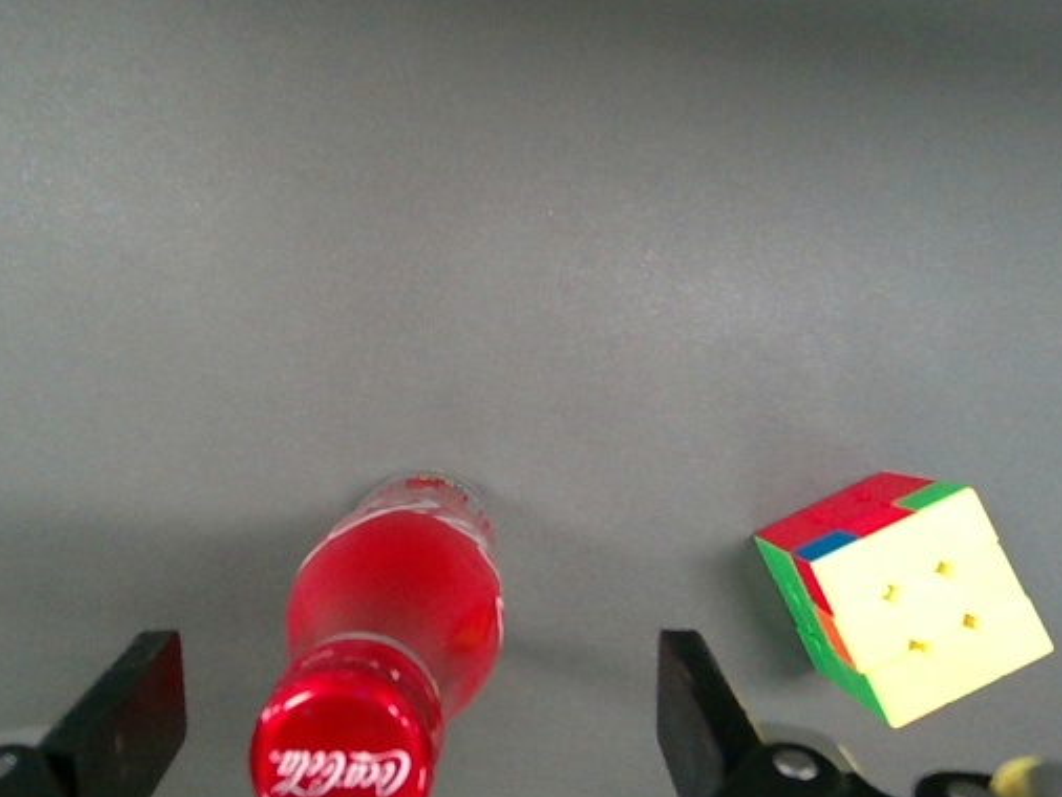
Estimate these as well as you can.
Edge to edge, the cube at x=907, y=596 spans 73 millimetres.
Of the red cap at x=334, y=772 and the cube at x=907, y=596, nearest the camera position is the red cap.
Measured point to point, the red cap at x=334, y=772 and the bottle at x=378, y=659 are 18 millimetres apart.
